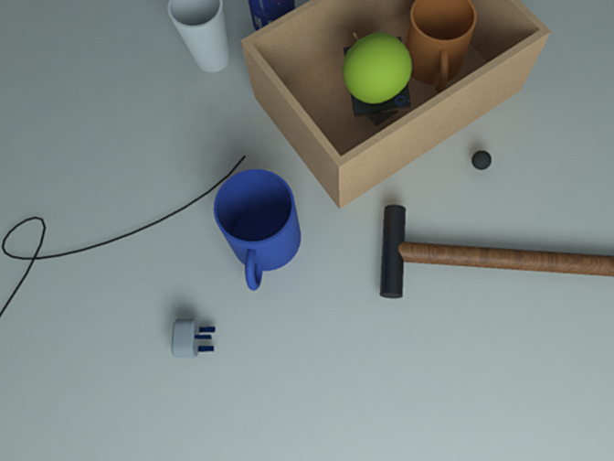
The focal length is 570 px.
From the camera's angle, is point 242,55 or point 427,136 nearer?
point 427,136

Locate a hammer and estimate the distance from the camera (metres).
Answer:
(487, 257), 0.661 metres

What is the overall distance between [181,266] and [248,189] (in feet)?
0.427

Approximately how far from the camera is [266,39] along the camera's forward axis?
0.681 m

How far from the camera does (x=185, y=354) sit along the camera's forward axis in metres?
0.641

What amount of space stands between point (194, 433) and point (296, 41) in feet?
1.578

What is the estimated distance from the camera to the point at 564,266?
654 mm

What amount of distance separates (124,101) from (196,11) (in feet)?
0.515

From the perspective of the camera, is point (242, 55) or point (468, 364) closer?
point (468, 364)

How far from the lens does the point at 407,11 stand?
0.810 meters

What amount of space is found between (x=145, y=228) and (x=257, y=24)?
312 mm

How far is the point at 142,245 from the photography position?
0.719 metres

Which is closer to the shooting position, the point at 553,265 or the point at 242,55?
the point at 553,265

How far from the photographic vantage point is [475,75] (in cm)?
63.6

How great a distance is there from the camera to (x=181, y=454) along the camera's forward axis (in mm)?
633

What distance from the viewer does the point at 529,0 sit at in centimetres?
81.2

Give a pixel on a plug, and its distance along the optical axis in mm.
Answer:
[189,338], 640 mm

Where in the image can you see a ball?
(481, 160)

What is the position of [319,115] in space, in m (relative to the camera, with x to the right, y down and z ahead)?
(0.017, -0.153, 0.764)

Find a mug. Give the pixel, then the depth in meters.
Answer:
(439, 26), 0.774 meters

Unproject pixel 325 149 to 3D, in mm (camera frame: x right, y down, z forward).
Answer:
(20, -87, 615)
